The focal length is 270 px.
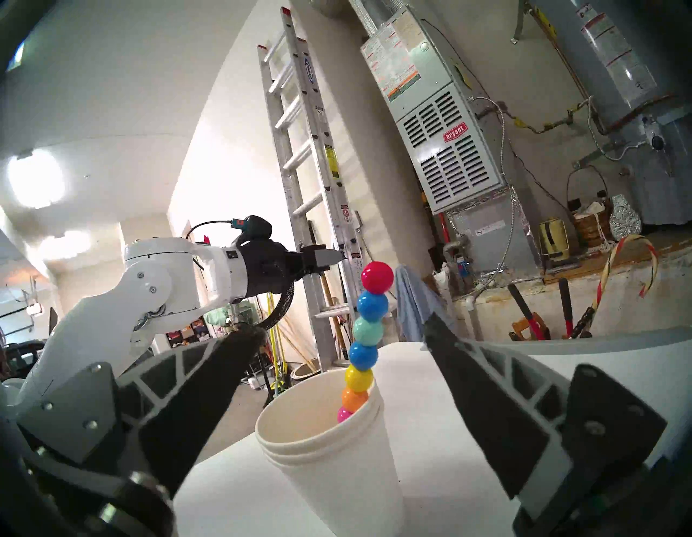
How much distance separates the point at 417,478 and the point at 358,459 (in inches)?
4.69

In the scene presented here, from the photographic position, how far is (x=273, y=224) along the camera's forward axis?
2.27 m

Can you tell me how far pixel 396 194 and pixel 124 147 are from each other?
10.724 feet

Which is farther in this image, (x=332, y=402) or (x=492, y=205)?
(x=492, y=205)

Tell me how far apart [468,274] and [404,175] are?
0.78 meters

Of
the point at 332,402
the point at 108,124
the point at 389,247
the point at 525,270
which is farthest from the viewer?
the point at 108,124

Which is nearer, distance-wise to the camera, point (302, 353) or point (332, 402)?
point (332, 402)

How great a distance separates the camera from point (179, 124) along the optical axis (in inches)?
110.12

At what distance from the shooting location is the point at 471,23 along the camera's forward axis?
1455 millimetres

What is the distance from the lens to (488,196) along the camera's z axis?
1.19m

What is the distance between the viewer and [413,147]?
127.5cm

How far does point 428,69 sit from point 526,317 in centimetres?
115.4

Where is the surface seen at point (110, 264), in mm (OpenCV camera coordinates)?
(-5293, 42, 5331)

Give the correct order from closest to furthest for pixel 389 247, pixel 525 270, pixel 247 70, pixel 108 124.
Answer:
pixel 525 270
pixel 389 247
pixel 247 70
pixel 108 124

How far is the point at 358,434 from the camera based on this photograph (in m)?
0.14

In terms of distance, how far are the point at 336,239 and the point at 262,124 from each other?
1.39 metres

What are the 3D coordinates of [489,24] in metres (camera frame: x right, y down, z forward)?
(0.971, -1.564, 1.380)

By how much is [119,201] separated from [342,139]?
4292mm

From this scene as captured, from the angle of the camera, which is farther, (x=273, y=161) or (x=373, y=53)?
(x=273, y=161)

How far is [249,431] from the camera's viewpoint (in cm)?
199.6

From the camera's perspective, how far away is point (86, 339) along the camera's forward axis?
0.20 m

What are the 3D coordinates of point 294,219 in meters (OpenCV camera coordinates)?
(-0.283, -0.255, 1.559)

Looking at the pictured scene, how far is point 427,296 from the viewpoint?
1137 millimetres
